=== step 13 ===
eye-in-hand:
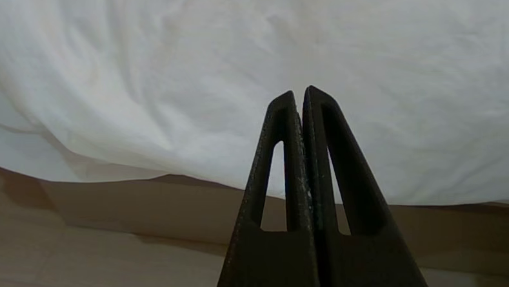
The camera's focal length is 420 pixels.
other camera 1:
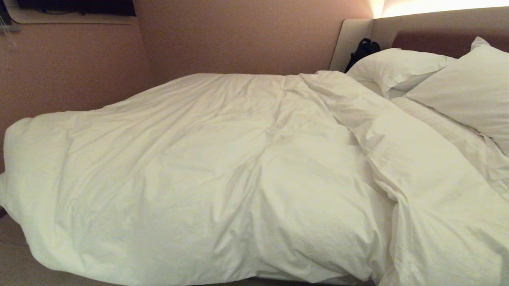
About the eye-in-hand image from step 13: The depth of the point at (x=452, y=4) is 345 mm.
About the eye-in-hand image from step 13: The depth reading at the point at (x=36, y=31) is 364 mm.
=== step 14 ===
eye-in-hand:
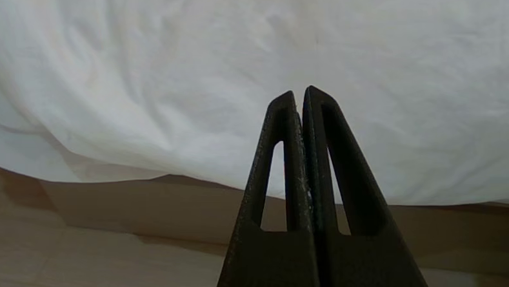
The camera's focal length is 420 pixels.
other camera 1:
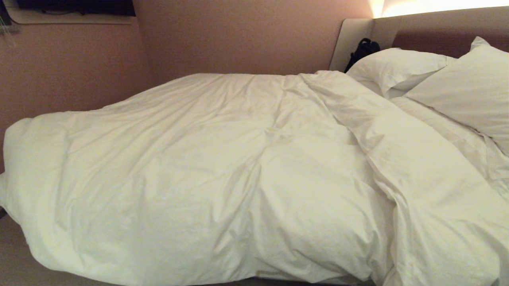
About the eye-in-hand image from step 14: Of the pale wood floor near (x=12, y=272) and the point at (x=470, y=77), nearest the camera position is the point at (x=470, y=77).
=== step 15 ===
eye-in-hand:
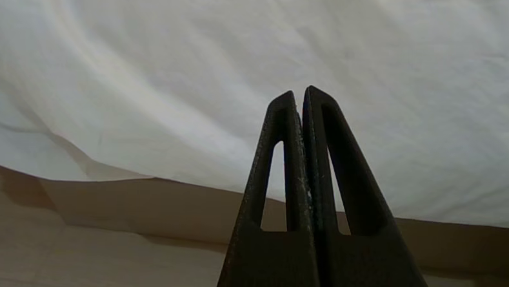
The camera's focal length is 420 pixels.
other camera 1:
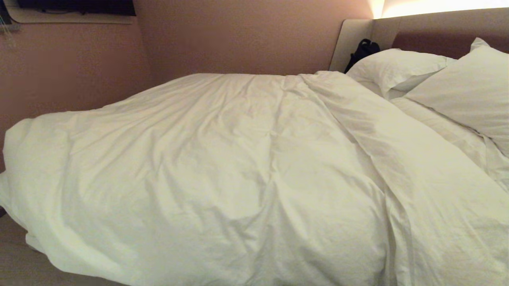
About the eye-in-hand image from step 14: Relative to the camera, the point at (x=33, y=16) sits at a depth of 364 mm.
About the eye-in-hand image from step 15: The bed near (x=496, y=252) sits 689 mm from the camera.
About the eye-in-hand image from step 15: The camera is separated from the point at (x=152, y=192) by 690 mm.
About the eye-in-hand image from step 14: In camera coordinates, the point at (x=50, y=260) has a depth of 824 mm.
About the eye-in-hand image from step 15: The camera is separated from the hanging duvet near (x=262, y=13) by 372 mm.
